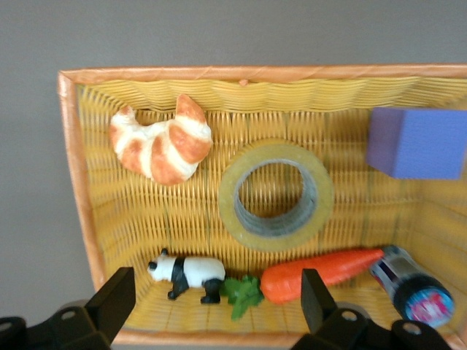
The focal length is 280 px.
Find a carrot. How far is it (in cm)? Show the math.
Location: (281, 280)
Opposite edges: (261, 290), (381, 250)
Size in pixels = √((381 − 261)² + (290 − 250)²) = 126 px
True size ≈ 14.4 cm
Depth = focal length × true size / size in pixels = 280 × 14.4 / 126 = 32.0 cm
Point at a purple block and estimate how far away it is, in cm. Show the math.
Location: (414, 144)
Opposite edges: (415, 178), (418, 109)
Size in pixels = √((418 − 415)² + (178 − 109)²) = 69 px
True size ≈ 6.0 cm
Depth = focal length × true size / size in pixels = 280 × 6.0 / 69 = 24.3 cm
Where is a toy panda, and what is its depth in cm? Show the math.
Location: (192, 271)
Opposite edges: (148, 270), (221, 284)
Size in pixels = √((221 − 148)² + (284 − 270)²) = 74 px
True size ≈ 8.4 cm
Depth = focal length × true size / size in pixels = 280 × 8.4 / 74 = 31.8 cm
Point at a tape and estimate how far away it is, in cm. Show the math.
Location: (286, 231)
Opposite edges: (249, 247), (300, 146)
Size in pixels = √((300 − 249)² + (247 − 146)²) = 113 px
True size ≈ 11.3 cm
Depth = focal length × true size / size in pixels = 280 × 11.3 / 113 = 28.0 cm
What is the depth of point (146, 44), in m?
0.29
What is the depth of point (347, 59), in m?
0.29
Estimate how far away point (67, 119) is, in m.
0.25
